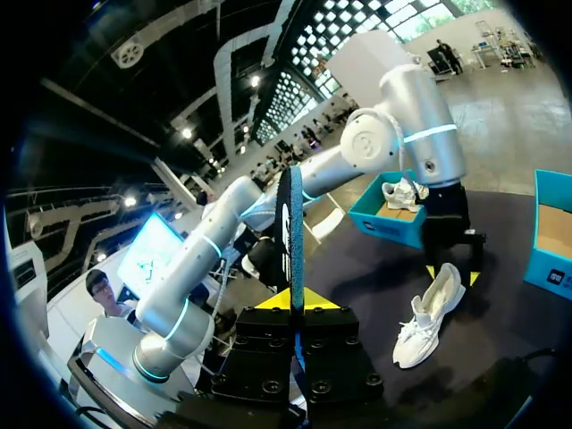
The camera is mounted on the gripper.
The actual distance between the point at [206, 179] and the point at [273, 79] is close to 17 ft.
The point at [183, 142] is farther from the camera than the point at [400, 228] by 17 ft.
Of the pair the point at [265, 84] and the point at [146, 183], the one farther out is the point at [265, 84].
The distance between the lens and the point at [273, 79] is 21 ft.
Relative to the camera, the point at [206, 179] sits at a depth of 23 ft.
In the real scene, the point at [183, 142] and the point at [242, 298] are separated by 20 ft, point to point.
